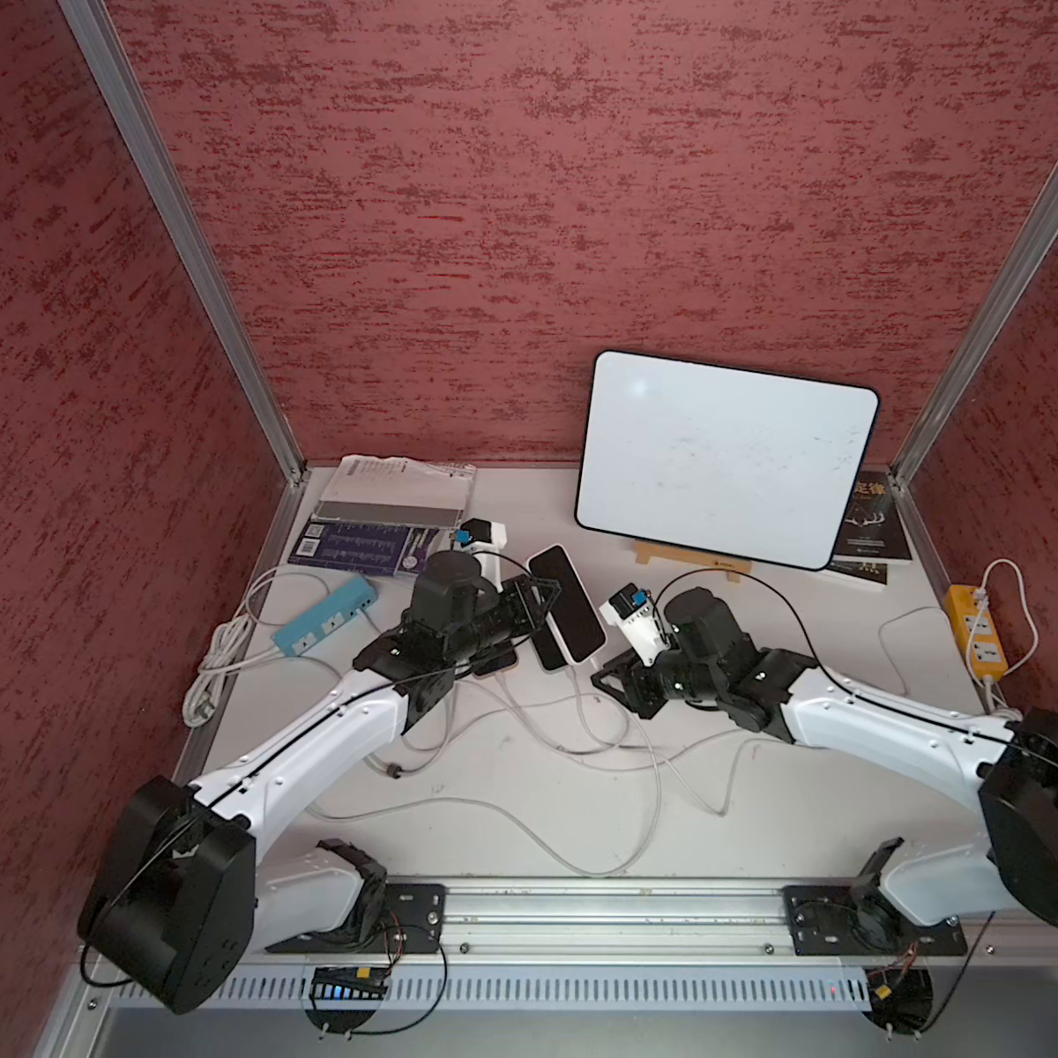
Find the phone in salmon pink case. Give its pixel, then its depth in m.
(493, 661), 0.958 m
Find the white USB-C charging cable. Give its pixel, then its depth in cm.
(651, 838), 79.9 cm
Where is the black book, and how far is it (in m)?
(870, 540), 1.091 m
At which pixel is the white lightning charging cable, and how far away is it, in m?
(729, 793), 0.857 m
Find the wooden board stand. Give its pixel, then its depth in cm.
(644, 552), 107.3 cm
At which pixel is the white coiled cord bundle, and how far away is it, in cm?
(196, 706), 91.8 cm
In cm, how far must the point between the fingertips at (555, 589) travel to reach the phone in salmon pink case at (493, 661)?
20.8
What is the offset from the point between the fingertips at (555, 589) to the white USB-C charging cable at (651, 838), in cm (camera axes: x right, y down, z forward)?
12.1, 31.0, -2.2
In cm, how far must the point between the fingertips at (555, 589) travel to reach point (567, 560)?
4.6
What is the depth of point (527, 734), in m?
0.90
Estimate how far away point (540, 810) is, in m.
0.84
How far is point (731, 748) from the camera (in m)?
0.89
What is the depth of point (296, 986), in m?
0.71
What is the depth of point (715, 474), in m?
0.99
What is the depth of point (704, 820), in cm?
81.8
